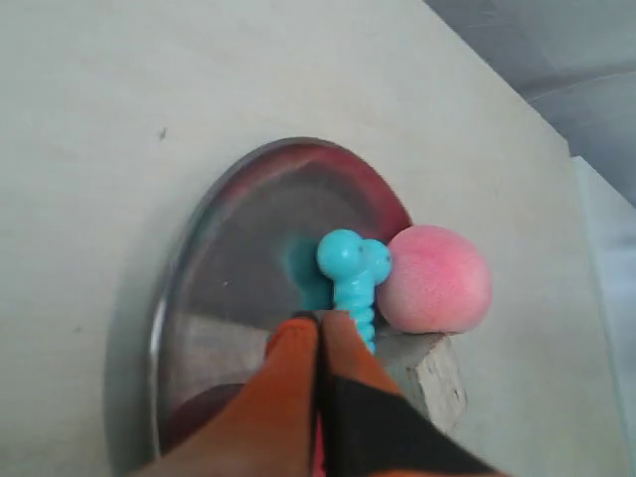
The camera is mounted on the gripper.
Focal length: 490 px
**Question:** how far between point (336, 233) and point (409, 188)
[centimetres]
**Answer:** That's roughly 14.4 centimetres.

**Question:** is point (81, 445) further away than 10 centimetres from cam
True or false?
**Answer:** true

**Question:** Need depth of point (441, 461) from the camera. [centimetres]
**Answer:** 6.2 centimetres, roughly.

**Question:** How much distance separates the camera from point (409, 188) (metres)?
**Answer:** It's roughly 0.429 metres from the lens.

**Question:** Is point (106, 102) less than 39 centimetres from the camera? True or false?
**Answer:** true

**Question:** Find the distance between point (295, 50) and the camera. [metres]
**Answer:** Estimated at 0.330 metres.

